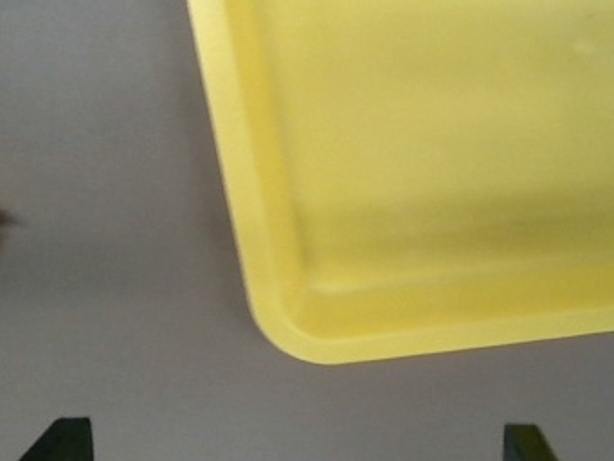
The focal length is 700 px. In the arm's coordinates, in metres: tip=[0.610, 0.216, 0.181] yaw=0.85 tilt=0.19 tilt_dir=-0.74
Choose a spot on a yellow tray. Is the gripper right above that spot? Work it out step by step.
Yellow tray: pixel (559, 22)
Where the gripper would land: (324, 191)
Error right in the picture ~ 0.106 m
Error up in the picture ~ 0.079 m
Picture right, in the arm's axes = (cos(yaw), sin(yaw)) = (cos(0.85), sin(0.85)) = (0.660, 0.751)
Picture up, in the arm's axes = (-sin(yaw), cos(yaw)) = (-0.751, 0.660)
Move = error right * picture right + error up * picture up = 0.106 * (0.660, 0.751) + 0.079 * (-0.751, 0.660) = (0.011, 0.132) m
New position = tip + move = (0.610, 0.216) + (0.011, 0.132) = (0.621, 0.348) m
Distance to move = sqrt(0.011**2 + 0.132**2) = 0.132 m
Lined up (within 0.02 m)? 0.132 >= 0.02, so no
